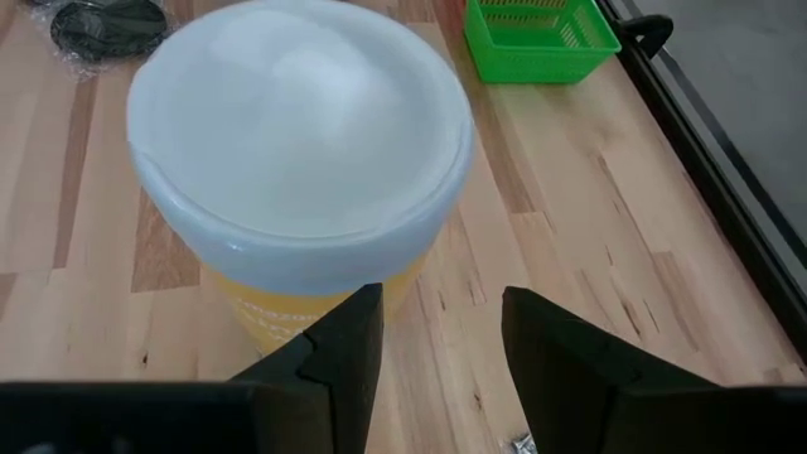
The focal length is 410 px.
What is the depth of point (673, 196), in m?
0.424
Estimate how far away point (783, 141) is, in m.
1.900
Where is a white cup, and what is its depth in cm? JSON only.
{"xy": [303, 139], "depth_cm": 12.2}
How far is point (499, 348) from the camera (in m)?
0.319
